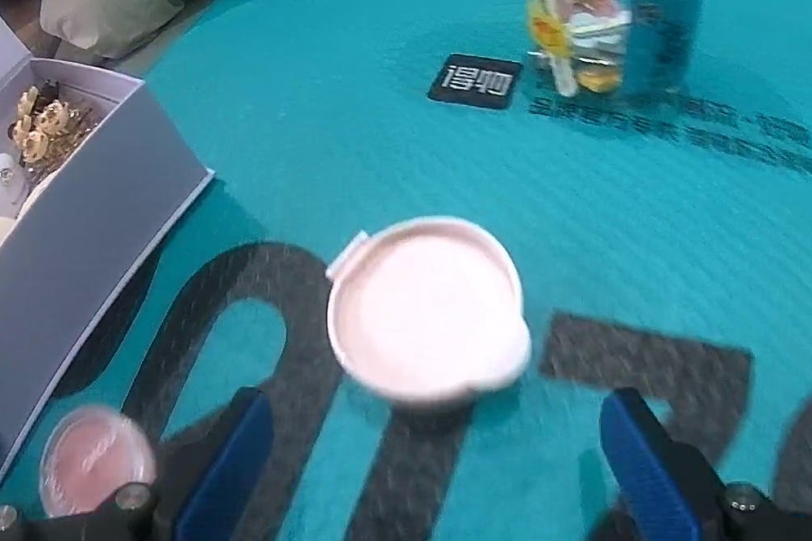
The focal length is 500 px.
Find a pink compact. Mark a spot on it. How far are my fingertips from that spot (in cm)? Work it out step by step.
Where the fingertips would meet: at (440, 395), depth ≈ 12.9 cm
Pink compact: at (429, 309), depth ≈ 14.7 cm
Ahead = object depth − fingertip depth = 14.7 − 12.9 = 1.8 cm
Right of the fingertips ≈ -0.3 cm
Down from the fingertips ≈ -2.1 cm
Straight-line distance = √(ahead² + right² + down²) = √(1.8² + (-0.3)² + (-2.1)²) = 2.8 cm
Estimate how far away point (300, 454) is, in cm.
14.6
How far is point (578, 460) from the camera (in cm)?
13.3
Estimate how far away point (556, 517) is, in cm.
12.5
